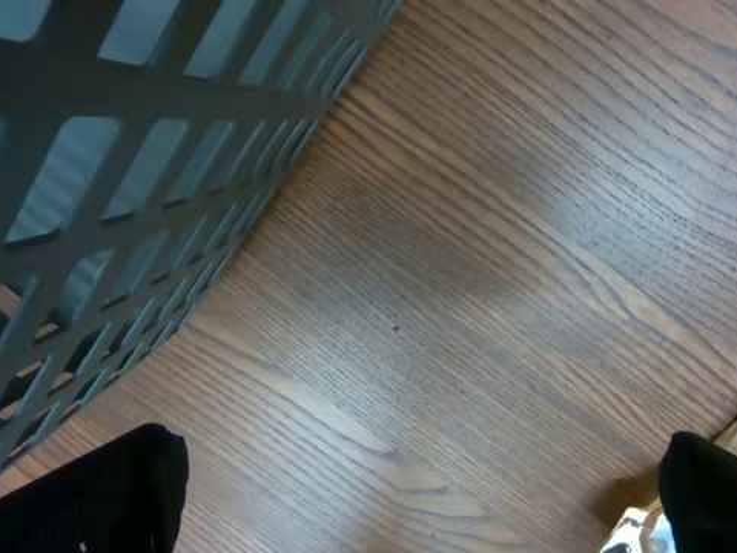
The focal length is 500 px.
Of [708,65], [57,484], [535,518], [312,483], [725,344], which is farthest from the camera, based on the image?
[312,483]

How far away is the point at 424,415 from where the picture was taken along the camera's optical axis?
0.965 feet

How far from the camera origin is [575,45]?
0.748ft

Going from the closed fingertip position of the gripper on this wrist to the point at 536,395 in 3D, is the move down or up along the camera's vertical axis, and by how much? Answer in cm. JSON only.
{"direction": "down", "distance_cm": 3.4}

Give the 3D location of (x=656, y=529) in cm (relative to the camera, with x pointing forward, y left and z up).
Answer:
(25.8, -15.9, -14.0)

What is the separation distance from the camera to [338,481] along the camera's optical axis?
12.59 inches

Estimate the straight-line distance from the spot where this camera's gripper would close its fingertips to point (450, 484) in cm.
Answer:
23.1

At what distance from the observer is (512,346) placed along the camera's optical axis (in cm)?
27.1

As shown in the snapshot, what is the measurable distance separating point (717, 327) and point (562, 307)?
80mm

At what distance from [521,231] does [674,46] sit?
0.363 feet

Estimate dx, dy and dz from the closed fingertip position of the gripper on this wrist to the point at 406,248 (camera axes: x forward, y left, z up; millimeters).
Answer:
(178, -12, 49)

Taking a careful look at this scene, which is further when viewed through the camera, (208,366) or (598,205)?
(208,366)

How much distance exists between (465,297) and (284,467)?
165 millimetres

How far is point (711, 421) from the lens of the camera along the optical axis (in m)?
0.253

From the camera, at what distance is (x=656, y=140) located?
0.749 feet

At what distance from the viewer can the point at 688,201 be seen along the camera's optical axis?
23.1 centimetres

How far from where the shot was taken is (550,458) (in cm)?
28.1

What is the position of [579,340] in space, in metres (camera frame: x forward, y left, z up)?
(0.261, -0.115, -0.035)

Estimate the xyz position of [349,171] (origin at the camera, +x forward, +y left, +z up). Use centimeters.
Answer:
(27.0, 0.9, 5.6)

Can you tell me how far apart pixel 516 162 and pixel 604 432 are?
15.9 cm

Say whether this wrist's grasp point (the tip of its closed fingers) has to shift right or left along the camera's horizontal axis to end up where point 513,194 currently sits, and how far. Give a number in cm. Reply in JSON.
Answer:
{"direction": "right", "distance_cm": 6.6}

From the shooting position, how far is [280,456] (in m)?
0.326

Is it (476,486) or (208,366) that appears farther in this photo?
(208,366)

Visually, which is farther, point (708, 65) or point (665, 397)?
point (665, 397)

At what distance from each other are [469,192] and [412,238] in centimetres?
3.9

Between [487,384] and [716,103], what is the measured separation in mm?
183

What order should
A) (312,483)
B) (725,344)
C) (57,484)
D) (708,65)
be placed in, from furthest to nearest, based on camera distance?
(312,483)
(725,344)
(708,65)
(57,484)
